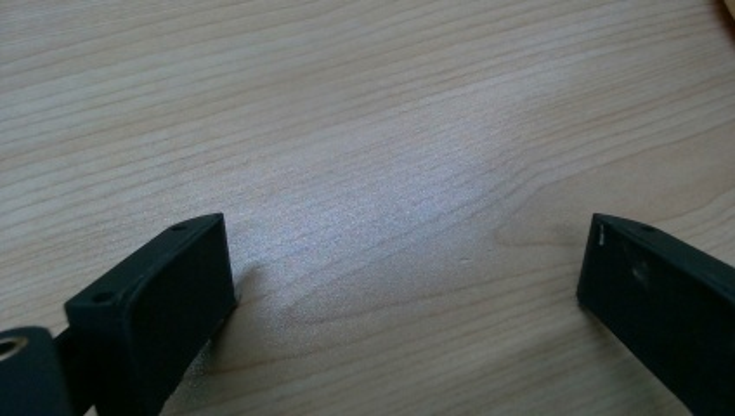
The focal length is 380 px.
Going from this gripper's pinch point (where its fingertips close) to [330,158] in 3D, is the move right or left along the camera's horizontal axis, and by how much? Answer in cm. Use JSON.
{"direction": "left", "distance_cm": 2.1}

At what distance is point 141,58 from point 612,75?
172mm

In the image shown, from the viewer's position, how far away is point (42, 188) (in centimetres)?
11.4

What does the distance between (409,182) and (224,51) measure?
0.284 ft

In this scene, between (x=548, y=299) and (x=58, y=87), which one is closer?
(x=548, y=299)

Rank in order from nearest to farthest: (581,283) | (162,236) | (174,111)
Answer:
1. (162,236)
2. (581,283)
3. (174,111)

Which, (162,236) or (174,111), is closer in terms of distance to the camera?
(162,236)

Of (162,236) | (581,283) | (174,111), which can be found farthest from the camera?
(174,111)

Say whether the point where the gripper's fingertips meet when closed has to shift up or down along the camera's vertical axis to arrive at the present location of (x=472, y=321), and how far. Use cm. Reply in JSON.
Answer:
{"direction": "down", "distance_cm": 2.2}

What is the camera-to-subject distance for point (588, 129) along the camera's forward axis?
0.409 ft

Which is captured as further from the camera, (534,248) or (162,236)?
(534,248)

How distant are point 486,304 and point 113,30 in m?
0.166

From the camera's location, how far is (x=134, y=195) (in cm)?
11.3

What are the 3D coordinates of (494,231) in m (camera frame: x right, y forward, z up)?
(0.037, 0.109, -0.007)

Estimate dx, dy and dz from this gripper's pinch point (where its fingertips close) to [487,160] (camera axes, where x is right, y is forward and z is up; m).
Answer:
(0.028, 0.005, 0.023)

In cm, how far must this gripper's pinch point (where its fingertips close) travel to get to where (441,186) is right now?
1.9

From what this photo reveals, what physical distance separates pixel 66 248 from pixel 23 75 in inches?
2.94

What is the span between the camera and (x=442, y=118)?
0.414 ft

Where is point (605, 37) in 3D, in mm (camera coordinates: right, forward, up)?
(92, 144, 66)

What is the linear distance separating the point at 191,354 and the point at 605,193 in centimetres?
11.9

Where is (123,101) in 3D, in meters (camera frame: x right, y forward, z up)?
(-0.084, 0.128, 0.037)

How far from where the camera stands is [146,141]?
0.121 m

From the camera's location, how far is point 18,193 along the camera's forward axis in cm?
11.3

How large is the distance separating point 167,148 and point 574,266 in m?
0.128

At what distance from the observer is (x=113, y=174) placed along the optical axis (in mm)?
116

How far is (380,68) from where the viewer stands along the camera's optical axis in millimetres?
136

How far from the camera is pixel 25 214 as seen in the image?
0.110 meters
